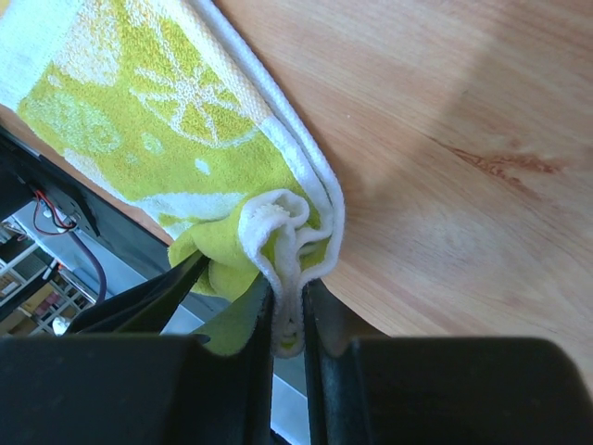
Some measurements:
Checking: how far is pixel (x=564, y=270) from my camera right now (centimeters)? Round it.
roughly 10 centimeters
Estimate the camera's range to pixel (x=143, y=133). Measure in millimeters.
roughly 147 millimeters
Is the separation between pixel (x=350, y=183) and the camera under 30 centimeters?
yes
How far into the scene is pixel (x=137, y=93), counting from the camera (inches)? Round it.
roughly 5 inches
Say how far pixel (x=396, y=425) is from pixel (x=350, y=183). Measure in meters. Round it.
roughly 0.10 meters
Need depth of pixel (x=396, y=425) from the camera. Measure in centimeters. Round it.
roughly 3 centimeters
